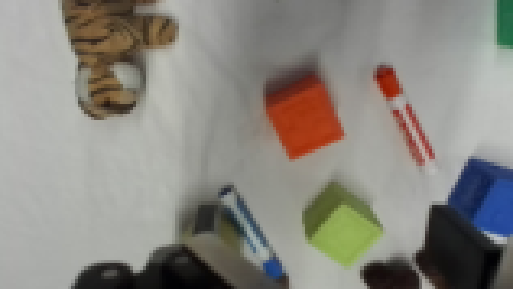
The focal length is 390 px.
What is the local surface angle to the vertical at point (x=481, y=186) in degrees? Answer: 2
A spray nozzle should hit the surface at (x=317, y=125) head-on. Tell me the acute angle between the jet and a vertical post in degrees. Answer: 2
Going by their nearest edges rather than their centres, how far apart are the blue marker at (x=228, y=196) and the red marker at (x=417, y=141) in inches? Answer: 7.1
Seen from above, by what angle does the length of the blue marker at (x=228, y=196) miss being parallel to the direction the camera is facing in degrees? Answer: 30
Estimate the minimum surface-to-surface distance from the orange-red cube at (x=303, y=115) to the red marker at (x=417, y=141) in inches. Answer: 2.1
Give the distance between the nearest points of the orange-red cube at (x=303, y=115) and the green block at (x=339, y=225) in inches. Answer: 2.3
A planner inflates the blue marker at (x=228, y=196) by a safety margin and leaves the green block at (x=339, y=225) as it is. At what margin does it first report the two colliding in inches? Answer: 2.1
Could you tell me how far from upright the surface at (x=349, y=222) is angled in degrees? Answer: 88
